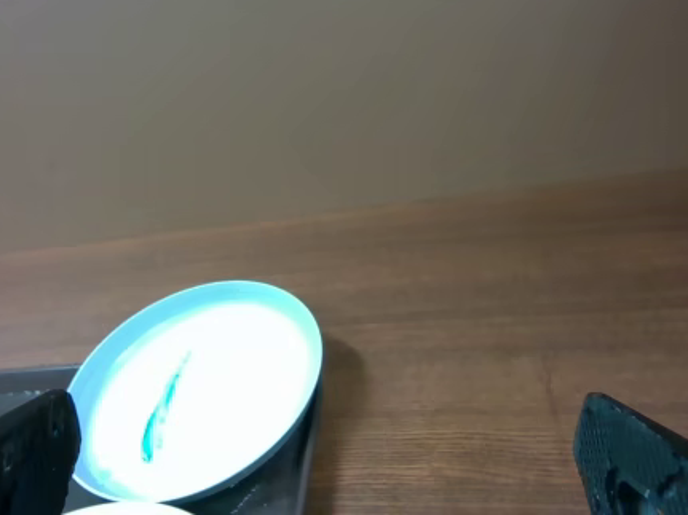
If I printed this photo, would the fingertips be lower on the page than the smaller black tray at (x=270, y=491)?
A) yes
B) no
B

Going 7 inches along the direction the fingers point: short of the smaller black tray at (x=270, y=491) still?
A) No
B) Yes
A

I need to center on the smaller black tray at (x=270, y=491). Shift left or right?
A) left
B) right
A

